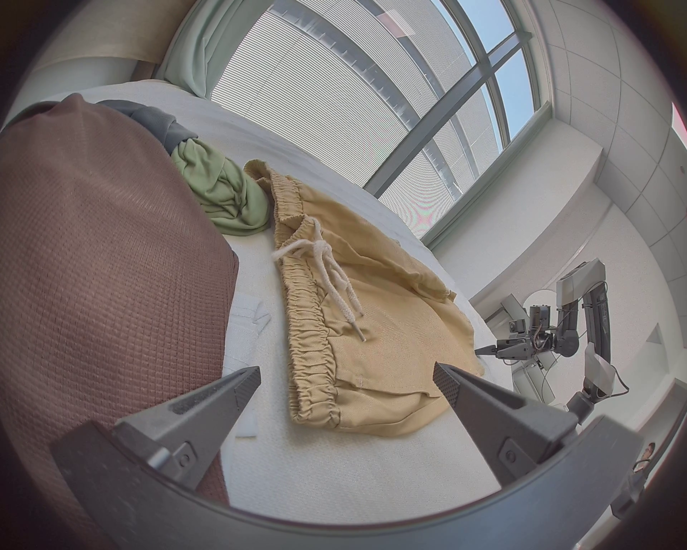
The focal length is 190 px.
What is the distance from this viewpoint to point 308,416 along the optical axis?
0.273 feet

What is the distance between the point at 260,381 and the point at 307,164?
2.389 ft

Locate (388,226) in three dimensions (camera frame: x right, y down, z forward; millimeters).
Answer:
(184, -201, 733)

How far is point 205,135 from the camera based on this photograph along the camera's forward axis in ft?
0.732

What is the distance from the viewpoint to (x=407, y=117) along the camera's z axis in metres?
1.095

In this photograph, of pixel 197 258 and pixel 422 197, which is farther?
pixel 422 197

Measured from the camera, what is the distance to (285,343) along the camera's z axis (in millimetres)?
117

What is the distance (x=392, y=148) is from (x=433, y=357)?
154.8 cm

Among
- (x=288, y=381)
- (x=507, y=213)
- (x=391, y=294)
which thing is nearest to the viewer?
(x=288, y=381)

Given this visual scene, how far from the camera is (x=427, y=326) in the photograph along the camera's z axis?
0.860ft

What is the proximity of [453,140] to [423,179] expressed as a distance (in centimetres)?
46.1

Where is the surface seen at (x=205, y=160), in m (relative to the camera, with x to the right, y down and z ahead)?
(-0.132, -0.110, 0.135)

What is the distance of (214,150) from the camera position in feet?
0.481

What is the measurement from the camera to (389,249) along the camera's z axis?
244 mm

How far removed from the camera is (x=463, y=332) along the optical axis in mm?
381

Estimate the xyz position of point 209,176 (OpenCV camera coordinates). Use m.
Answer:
(-0.121, -0.089, 0.133)

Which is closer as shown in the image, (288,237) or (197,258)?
(197,258)

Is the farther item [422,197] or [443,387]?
[422,197]

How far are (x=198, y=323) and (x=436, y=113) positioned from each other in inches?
70.33

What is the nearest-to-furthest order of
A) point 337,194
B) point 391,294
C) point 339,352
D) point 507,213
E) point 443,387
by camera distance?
point 443,387 → point 339,352 → point 391,294 → point 337,194 → point 507,213

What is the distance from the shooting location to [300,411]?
0.083 m

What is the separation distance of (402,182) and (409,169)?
0.419ft

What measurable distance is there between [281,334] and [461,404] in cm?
11.2
